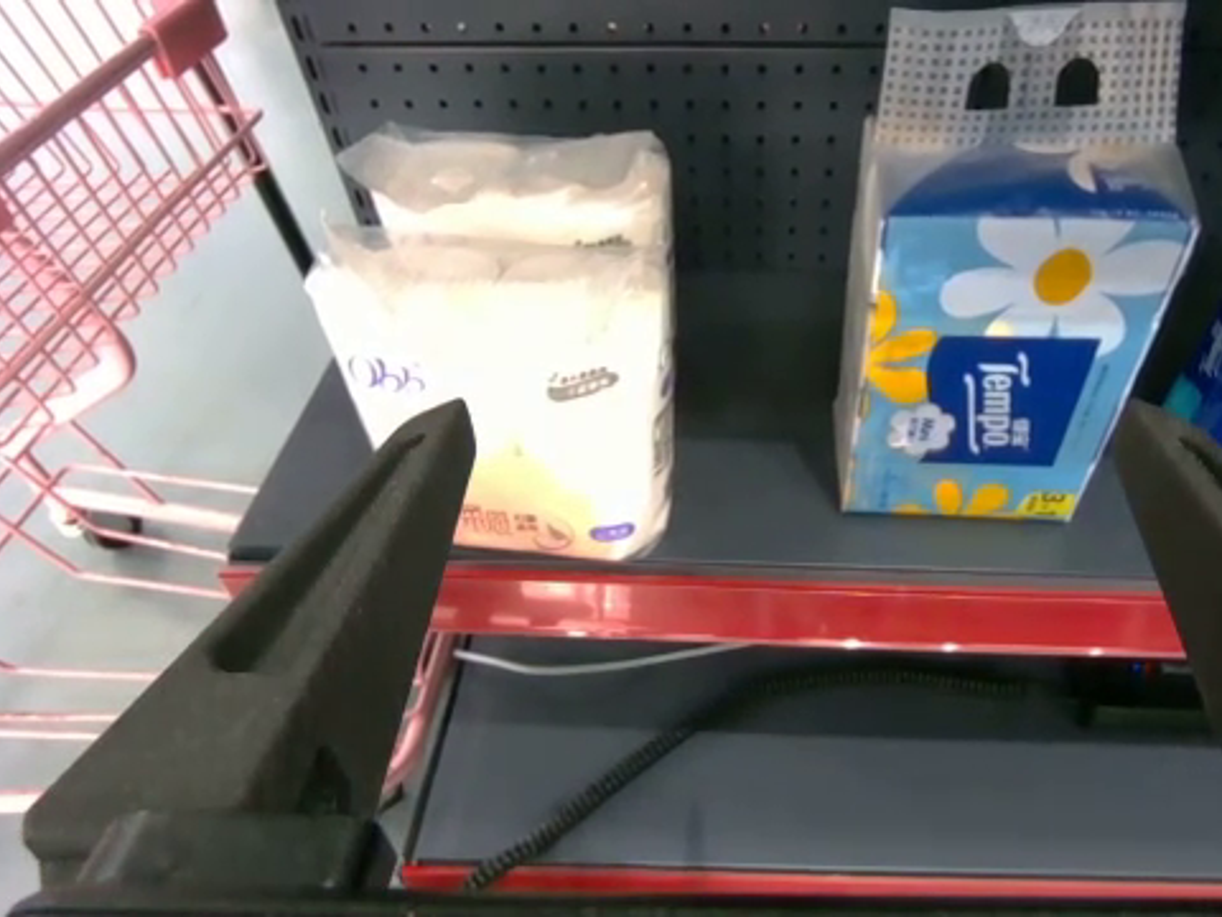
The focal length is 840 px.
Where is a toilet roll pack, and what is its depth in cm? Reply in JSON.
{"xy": [492, 304], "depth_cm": 38.7}
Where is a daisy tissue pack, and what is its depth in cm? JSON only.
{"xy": [1024, 217], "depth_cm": 35.1}
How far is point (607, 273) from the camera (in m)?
0.391
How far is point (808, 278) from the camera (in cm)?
64.7
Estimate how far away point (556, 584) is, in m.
0.474
